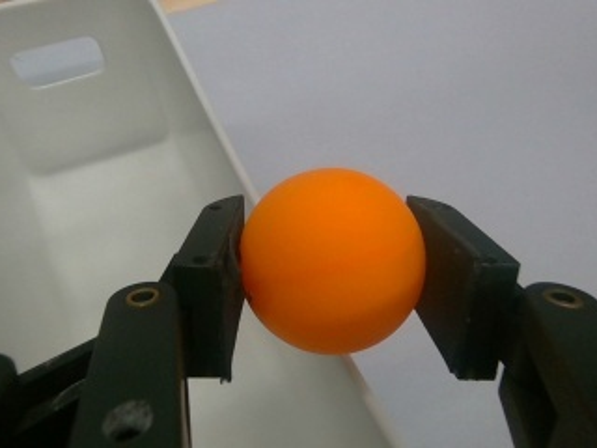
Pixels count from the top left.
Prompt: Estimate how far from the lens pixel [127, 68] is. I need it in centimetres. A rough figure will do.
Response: Depth: 21 centimetres.

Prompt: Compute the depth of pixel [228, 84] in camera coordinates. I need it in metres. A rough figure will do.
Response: I'd estimate 0.29 metres.

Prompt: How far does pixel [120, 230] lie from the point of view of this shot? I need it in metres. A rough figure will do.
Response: It's about 0.23 metres away.

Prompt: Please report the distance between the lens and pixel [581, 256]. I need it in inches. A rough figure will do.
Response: Somewhere near 10 inches.

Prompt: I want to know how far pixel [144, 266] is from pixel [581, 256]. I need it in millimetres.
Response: approx 262 millimetres

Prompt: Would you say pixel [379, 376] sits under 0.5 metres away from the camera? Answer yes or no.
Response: yes

